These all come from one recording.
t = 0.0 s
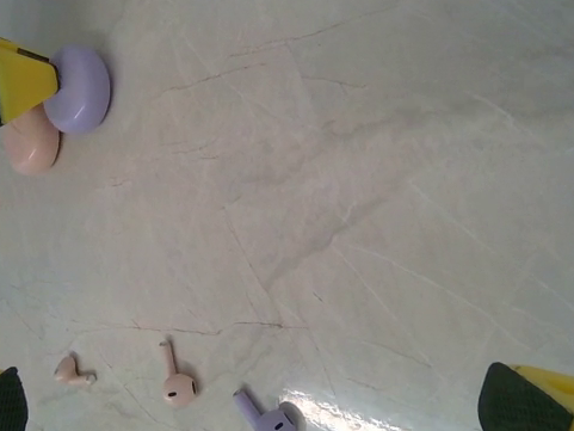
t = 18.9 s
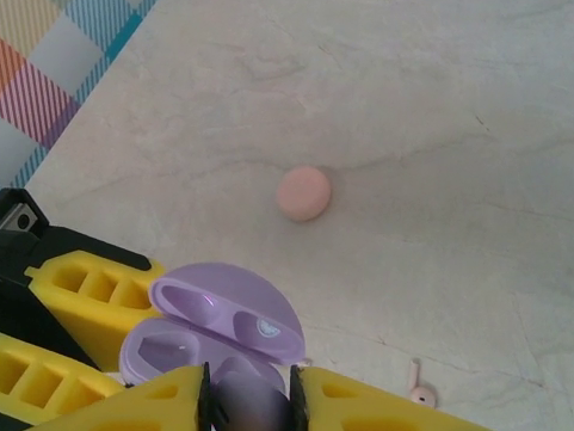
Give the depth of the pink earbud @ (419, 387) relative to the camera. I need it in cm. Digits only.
32.2
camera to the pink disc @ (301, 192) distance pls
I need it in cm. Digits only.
40.7
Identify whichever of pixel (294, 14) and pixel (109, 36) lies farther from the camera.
pixel (109, 36)
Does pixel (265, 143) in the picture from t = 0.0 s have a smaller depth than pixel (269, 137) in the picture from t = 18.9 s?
yep
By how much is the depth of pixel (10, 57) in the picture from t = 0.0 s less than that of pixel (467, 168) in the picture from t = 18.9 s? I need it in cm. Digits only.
16.2
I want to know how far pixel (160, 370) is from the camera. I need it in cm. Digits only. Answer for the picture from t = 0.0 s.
24.3
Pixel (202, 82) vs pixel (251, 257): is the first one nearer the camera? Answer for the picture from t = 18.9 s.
nope
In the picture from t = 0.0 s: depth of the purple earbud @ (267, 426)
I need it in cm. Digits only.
19.3
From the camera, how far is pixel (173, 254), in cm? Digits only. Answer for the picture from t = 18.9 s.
45.9
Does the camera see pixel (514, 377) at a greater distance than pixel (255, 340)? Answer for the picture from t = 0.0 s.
nope
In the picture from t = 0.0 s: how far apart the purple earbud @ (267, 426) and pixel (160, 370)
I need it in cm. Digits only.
7.8
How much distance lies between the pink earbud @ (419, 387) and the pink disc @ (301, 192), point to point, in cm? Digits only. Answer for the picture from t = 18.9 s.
17.7
